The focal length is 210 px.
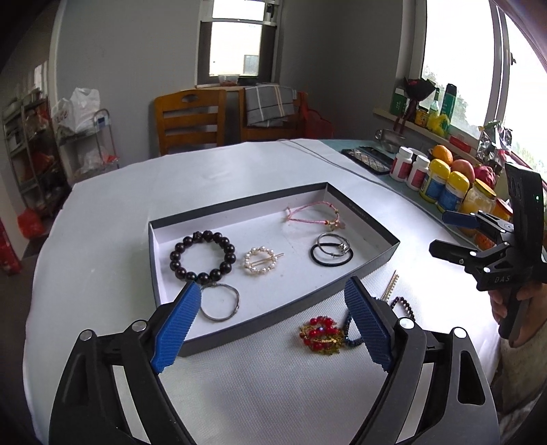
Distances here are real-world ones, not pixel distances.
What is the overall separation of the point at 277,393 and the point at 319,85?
63.12 inches

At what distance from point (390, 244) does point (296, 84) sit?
134.3 cm

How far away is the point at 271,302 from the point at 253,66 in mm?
1472

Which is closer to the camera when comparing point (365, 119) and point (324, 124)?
point (365, 119)

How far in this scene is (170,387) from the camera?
0.439 feet

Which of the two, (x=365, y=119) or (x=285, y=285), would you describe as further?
(x=365, y=119)

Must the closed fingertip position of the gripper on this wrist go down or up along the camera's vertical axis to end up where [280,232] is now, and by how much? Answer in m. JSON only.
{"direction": "up", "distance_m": 0.025}

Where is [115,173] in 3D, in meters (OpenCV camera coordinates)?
(-0.421, -0.141, 0.431)

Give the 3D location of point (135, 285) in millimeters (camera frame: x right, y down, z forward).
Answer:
(-171, 73, 213)

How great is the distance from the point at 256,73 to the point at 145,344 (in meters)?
1.547

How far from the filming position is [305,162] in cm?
52.4

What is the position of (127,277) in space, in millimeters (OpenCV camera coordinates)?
(-189, 66, 220)

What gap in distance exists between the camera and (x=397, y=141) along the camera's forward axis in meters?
0.693

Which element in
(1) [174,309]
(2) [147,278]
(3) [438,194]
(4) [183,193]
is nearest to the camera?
(1) [174,309]

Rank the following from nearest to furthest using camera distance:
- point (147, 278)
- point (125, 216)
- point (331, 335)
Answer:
1. point (331, 335)
2. point (147, 278)
3. point (125, 216)

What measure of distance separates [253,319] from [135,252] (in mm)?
205

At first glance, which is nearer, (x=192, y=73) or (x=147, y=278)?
(x=147, y=278)

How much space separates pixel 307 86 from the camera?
4.103 feet

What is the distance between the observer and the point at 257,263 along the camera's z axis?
256 millimetres

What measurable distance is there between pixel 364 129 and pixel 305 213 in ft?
3.362

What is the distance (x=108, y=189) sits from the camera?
14.64 inches

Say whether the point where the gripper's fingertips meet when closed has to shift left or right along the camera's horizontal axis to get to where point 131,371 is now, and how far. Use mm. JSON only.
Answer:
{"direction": "left", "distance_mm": 45}

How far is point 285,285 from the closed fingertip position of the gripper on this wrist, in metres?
0.112

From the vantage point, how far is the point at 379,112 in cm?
92.2

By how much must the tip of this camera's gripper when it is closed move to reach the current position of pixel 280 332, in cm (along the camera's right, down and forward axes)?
(0.7, 7.3, 6.3)

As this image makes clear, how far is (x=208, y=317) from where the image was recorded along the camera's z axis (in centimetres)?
19.5

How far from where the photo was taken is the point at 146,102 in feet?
2.913
